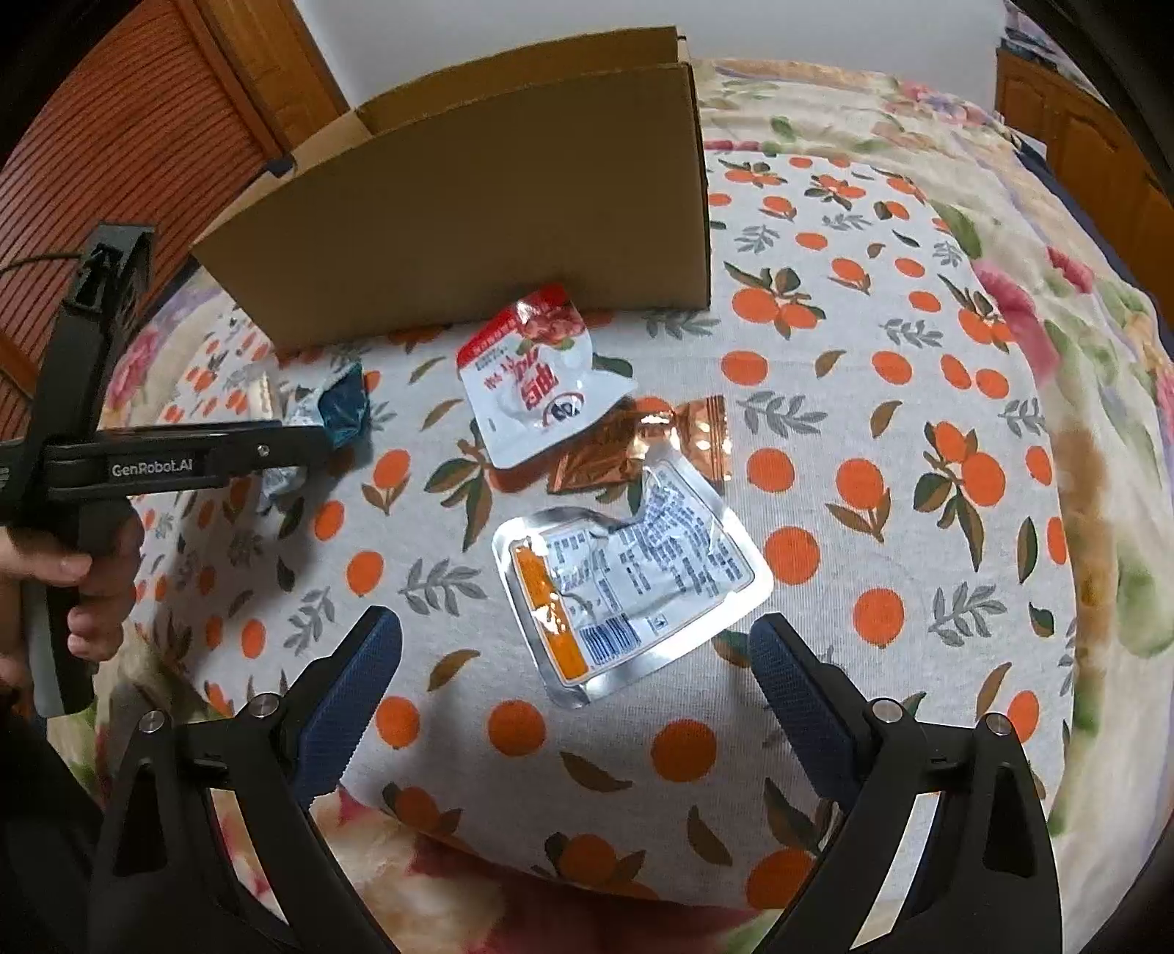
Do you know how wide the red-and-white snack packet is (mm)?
65

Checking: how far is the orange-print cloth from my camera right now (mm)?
143

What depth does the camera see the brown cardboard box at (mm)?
157

